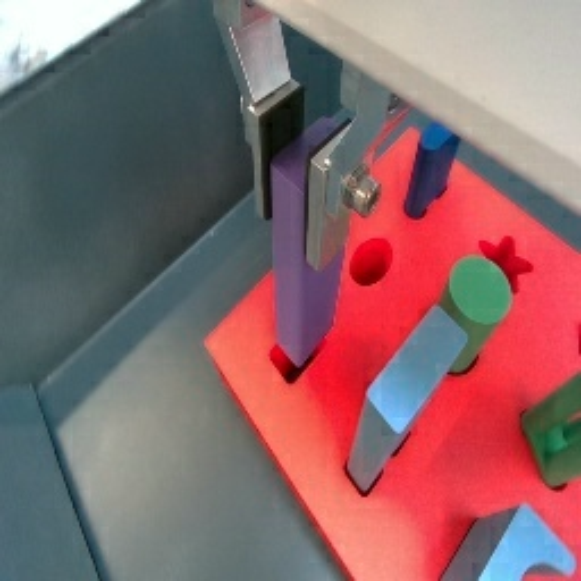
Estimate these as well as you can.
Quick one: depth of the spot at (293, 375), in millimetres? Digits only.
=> 271
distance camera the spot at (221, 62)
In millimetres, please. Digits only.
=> 299
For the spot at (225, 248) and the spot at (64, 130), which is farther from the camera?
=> spot at (225, 248)
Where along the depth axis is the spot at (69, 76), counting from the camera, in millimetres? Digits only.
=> 239
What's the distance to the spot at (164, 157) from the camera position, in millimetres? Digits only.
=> 297
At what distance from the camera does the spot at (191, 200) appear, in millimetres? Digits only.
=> 327
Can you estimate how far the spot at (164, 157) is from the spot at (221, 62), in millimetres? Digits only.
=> 77
